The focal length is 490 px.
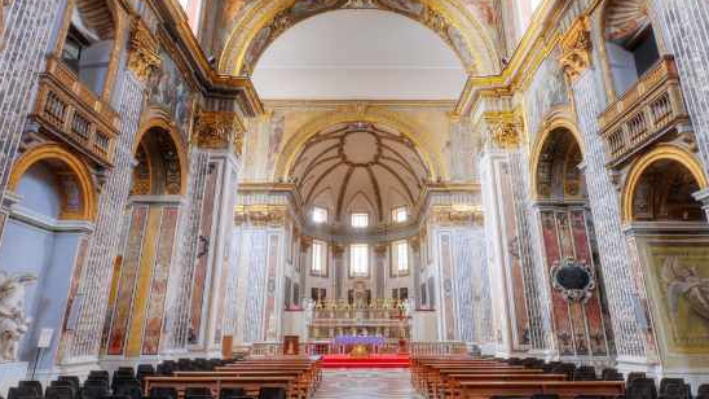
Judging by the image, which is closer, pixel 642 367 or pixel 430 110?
pixel 642 367

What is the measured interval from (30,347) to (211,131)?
742 centimetres

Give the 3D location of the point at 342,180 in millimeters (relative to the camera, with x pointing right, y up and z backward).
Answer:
(-874, 1383, -35082)

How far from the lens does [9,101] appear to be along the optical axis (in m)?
6.21

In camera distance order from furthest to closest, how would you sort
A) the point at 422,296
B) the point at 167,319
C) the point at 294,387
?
1. the point at 422,296
2. the point at 167,319
3. the point at 294,387

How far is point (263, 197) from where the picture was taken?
77.8ft

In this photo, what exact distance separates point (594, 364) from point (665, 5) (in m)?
7.49

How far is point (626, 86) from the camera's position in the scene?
8.85 metres

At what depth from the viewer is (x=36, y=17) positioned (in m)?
6.68

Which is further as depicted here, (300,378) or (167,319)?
(167,319)

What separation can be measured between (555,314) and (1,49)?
11.3 metres

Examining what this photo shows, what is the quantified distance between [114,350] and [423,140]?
17.2 metres

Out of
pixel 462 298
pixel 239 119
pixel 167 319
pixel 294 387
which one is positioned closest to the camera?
pixel 294 387

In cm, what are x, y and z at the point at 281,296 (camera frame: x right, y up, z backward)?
(-342, -449, -2321)

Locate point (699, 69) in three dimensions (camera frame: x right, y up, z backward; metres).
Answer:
(4.60, 1.74, -6.38)

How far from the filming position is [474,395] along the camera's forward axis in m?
6.02

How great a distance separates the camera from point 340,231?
117 ft

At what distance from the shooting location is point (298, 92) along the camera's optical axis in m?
23.8

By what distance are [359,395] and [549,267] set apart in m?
5.28

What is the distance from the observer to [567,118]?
409 inches

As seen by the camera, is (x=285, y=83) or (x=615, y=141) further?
(x=285, y=83)

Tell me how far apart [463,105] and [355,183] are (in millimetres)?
20791

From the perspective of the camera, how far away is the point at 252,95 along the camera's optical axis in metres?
14.8
